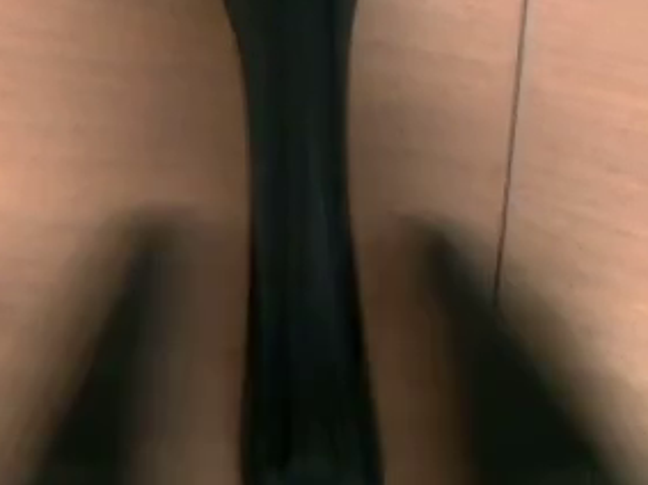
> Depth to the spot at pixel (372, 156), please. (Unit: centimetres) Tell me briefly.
From the lens, the spot at pixel (372, 156) is about 17.3 centimetres away.
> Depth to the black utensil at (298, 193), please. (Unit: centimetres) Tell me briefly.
From the lens, the black utensil at (298, 193) is about 12.3 centimetres away.
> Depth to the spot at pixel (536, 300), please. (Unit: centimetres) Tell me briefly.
From the lens, the spot at pixel (536, 300) is about 16.7 centimetres away.
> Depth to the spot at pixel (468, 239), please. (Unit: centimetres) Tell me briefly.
From the lens, the spot at pixel (468, 239) is about 16.9 centimetres away.
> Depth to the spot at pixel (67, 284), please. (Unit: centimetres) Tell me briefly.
From the lens, the spot at pixel (67, 284) is about 15.0 centimetres away.
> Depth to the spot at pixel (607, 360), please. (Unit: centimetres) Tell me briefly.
From the lens, the spot at pixel (607, 360) is about 16.5 centimetres away.
